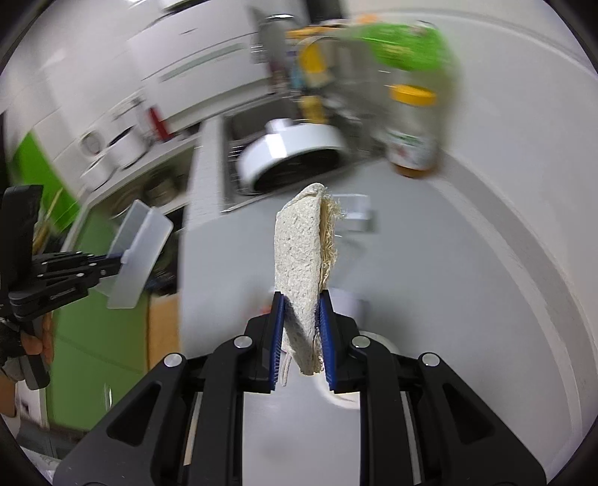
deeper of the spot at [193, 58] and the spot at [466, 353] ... spot at [193, 58]
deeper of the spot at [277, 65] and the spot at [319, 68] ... spot at [277, 65]
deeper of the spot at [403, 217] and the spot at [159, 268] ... spot at [159, 268]
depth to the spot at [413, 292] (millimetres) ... 271
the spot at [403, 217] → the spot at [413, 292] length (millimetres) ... 137
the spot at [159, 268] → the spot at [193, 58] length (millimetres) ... 1133
